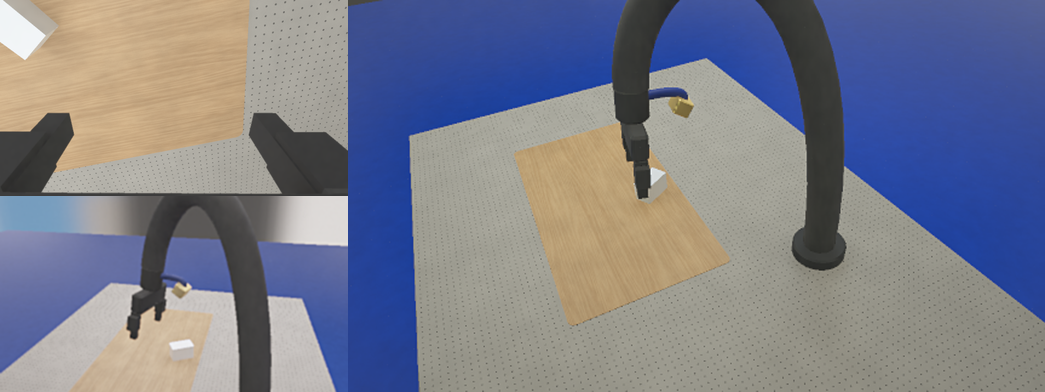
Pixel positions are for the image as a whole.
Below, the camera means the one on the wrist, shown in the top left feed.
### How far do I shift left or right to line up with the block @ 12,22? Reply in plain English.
Measured sideways from the fingers, the position of the block @ 12,22 is 13.0 centimetres to the left.

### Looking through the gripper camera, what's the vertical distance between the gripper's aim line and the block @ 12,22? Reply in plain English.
To bring the jaws onto the block @ 12,22 vertically in the wrist view, the gripper should travel 4.5 centimetres up.

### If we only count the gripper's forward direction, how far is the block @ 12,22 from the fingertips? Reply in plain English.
Depth-wise, along the approach, the block @ 12,22 lies in front of the fingers by 9.0 centimetres.

